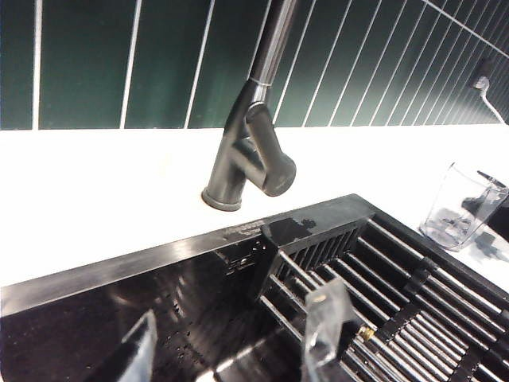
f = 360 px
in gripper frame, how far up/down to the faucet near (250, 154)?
58 millimetres down
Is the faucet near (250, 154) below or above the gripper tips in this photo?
above
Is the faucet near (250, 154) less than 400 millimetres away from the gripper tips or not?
yes
